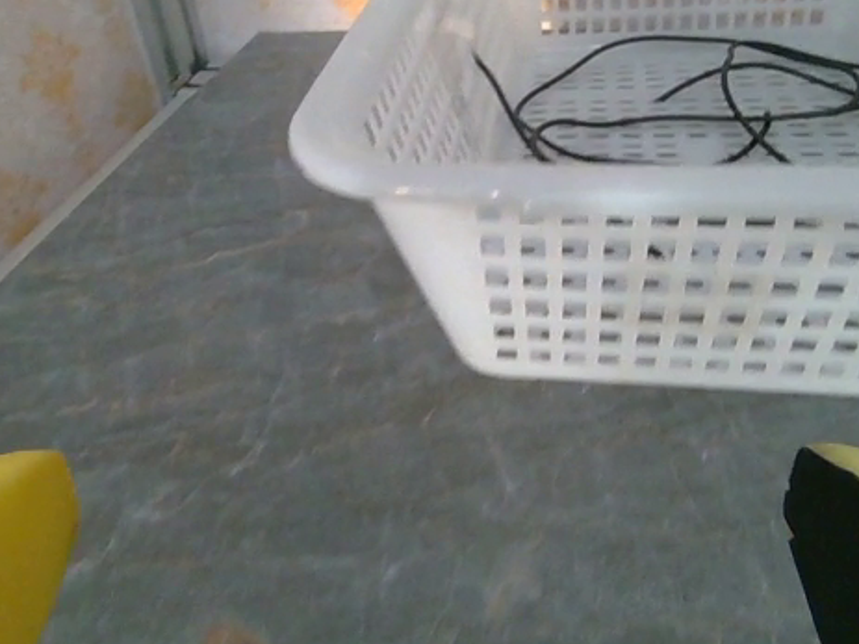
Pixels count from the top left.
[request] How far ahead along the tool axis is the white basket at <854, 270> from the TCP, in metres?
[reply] Around 0.084 m
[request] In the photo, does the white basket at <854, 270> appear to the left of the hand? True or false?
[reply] False
